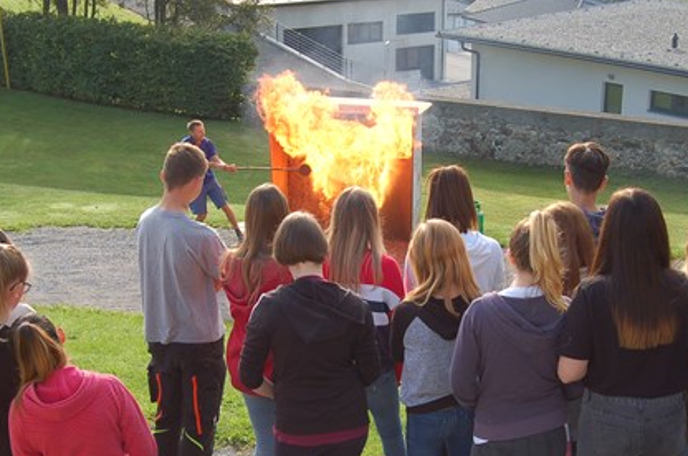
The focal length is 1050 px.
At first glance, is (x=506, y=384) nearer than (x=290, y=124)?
Yes

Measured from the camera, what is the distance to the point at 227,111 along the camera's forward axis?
25862mm

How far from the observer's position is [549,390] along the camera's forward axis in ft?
14.7

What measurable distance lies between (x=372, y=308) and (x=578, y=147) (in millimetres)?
1558

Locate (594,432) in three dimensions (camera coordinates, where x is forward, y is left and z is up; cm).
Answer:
(435, -106, -86)

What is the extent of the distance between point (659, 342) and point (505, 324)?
644 mm

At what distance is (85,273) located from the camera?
12465 millimetres

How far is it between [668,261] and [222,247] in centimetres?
248

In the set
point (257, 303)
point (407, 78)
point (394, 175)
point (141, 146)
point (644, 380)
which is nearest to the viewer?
point (644, 380)

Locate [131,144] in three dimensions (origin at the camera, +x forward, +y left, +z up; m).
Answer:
(22.87, 4.55, 1.78)

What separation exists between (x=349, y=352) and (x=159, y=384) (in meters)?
1.63

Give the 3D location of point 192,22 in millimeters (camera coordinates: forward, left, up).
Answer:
(30720, 4338, 5918)

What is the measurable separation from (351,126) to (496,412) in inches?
201

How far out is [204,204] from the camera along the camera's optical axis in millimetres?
13202

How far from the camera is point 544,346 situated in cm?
443

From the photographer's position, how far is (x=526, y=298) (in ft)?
14.6

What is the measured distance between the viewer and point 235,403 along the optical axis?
7.74m

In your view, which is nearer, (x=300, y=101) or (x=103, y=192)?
(x=300, y=101)

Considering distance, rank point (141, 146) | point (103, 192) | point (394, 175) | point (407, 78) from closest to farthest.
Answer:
point (394, 175) → point (103, 192) → point (141, 146) → point (407, 78)

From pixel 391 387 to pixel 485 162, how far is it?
17.8 m

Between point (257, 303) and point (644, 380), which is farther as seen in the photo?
point (257, 303)

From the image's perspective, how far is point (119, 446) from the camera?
4.34 metres

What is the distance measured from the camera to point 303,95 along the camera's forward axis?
957cm
